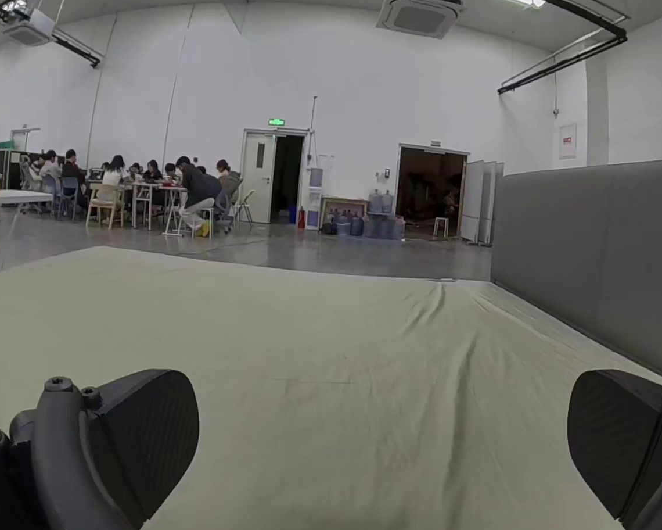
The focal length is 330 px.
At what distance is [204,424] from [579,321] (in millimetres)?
973

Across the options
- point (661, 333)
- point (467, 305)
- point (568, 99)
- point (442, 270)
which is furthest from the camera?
point (568, 99)

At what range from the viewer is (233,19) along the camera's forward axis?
222.09 inches

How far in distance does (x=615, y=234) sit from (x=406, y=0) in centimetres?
391.5

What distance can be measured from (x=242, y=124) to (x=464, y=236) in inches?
215.55

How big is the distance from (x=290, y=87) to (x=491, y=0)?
480.5 cm

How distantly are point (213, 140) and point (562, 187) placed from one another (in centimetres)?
721.3

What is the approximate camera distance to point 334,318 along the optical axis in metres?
0.93

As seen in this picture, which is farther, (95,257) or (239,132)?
(239,132)

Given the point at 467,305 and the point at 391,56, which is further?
the point at 391,56

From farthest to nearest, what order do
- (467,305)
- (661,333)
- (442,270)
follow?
(442,270)
(467,305)
(661,333)

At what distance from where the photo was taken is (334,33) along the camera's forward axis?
6188 mm

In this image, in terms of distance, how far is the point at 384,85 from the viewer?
6.48 metres

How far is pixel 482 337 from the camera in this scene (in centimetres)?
80.5

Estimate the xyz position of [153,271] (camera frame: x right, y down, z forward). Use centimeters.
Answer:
(-69.7, 4.7, 119.2)

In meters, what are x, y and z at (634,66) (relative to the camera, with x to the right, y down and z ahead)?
(6.464, -4.061, 4.025)

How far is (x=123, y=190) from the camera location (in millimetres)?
4783

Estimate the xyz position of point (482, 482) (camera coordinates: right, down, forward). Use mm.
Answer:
(182, 296, 347)

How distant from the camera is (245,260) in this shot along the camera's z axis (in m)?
3.93

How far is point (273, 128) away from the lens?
6.70 meters

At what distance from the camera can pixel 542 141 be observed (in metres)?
6.64

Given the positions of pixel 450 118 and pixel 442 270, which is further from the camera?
pixel 450 118

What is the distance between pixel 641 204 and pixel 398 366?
703 mm
